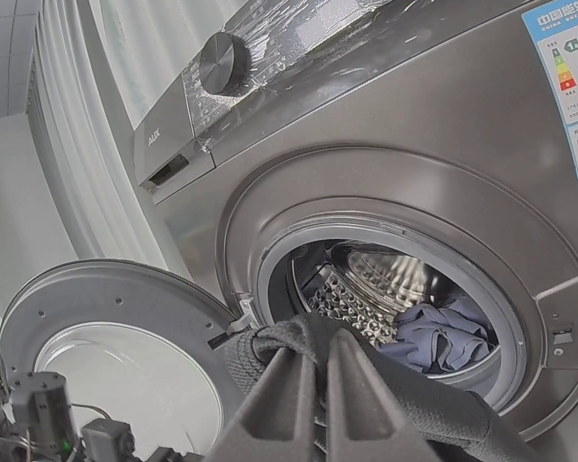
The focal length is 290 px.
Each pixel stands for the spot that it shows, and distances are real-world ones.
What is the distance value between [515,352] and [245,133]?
32.2 cm

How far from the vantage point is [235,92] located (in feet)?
0.802

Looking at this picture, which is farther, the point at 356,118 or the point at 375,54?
the point at 356,118

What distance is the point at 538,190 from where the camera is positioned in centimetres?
14.8

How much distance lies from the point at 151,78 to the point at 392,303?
128.9 cm

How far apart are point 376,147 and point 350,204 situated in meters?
0.060

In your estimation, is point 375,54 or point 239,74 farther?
point 239,74

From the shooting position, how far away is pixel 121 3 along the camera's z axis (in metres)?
1.018

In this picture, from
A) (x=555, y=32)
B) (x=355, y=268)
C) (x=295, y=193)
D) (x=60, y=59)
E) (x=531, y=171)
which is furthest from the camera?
(x=60, y=59)

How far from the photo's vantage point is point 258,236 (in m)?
0.345

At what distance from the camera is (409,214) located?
224 mm

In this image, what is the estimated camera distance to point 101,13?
1111 mm

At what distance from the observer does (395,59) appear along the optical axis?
0.527 ft

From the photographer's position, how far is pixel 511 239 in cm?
18.1

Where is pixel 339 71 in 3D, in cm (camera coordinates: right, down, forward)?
(3.5, -11.4, 18.6)

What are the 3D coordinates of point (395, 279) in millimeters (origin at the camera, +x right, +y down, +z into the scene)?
(233, 112, 626)

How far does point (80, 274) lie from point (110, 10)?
5.118 feet

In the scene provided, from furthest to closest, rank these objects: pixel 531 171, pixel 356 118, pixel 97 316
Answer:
pixel 97 316 → pixel 356 118 → pixel 531 171

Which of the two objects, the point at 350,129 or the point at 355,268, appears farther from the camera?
the point at 355,268

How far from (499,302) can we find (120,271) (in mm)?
426

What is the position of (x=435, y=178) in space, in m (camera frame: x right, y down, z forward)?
(0.107, -0.035, 0.195)

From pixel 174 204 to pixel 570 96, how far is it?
17.66 inches

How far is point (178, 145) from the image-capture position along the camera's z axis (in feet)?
1.087
